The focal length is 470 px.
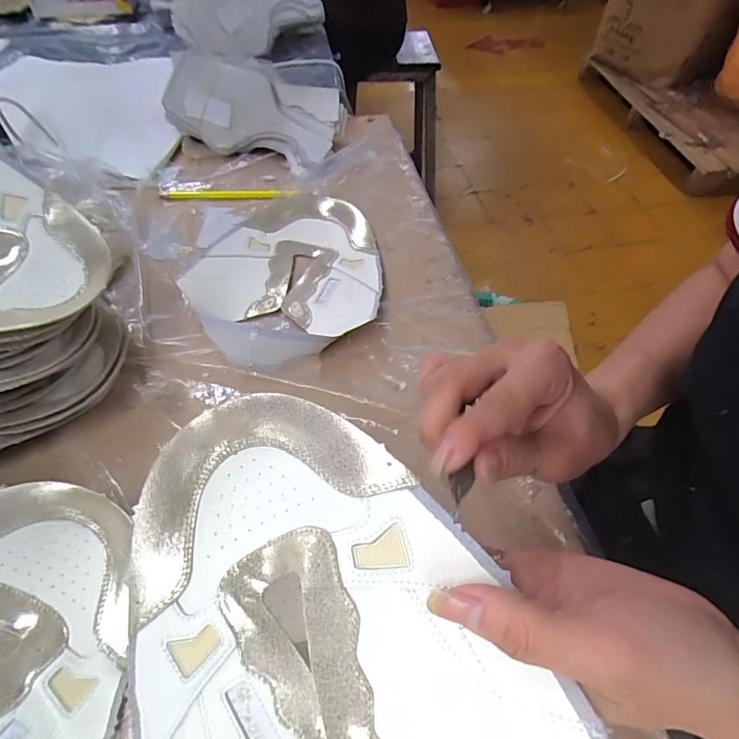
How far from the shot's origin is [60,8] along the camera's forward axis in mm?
793

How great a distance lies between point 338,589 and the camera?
0.18 meters

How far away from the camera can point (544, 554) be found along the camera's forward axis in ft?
0.70

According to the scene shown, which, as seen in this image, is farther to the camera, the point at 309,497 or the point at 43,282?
the point at 43,282

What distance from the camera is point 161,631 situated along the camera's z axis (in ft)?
0.67

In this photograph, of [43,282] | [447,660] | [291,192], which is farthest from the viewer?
[291,192]

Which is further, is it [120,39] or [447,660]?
[120,39]

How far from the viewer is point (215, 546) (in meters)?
0.21

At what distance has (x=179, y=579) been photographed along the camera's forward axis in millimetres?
210

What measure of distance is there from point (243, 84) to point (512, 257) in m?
1.22

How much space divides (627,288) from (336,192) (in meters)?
1.24

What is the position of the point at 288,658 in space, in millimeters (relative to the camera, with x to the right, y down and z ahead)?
(-35, 124, 201)

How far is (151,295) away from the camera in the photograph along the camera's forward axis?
428 millimetres

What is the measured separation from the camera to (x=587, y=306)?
142.5cm

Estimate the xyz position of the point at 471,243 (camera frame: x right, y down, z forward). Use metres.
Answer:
(0.349, -0.429, 1.599)

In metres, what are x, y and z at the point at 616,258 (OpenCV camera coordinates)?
(0.812, -0.366, 1.547)

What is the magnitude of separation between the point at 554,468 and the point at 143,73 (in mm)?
754

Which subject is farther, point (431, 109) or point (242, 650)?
point (431, 109)

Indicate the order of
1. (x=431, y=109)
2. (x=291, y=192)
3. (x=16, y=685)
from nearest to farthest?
(x=16, y=685), (x=291, y=192), (x=431, y=109)

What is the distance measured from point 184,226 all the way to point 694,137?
6.692ft

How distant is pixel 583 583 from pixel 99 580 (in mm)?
266

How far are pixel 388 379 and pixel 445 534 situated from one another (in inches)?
8.22

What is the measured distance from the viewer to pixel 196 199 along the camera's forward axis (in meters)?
0.53
